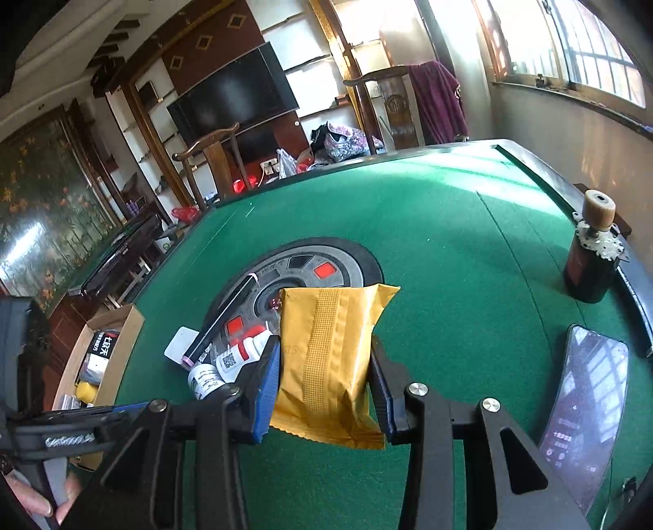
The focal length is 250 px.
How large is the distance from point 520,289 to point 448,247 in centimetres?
9.6

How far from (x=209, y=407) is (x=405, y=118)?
4.010 ft

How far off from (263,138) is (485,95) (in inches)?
74.26

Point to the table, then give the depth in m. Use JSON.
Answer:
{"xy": [449, 228], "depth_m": 0.275}

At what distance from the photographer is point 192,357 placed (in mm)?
224

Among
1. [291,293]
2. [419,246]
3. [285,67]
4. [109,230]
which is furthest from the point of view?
[109,230]

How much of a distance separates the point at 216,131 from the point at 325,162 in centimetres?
96.4

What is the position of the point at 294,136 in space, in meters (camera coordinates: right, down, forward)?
(-0.268, -1.238, 1.980)

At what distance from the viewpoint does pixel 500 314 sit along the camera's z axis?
0.564 feet

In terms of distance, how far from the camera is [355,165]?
1.795 feet

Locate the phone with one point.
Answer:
[588,412]

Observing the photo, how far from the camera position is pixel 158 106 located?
5.898ft

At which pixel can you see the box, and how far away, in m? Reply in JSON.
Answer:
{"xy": [123, 338], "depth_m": 0.294}

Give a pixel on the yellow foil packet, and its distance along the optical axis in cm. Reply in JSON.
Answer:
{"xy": [327, 359], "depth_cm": 9.8}

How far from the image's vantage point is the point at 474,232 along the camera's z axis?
25.4 cm

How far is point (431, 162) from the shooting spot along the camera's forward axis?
17.33 inches

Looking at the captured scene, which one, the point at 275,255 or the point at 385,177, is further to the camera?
the point at 385,177

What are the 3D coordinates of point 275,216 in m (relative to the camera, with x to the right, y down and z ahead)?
(-0.095, -0.116, 0.478)

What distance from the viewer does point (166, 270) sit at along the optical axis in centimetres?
50.0

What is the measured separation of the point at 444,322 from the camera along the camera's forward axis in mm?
191

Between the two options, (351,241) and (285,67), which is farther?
(285,67)
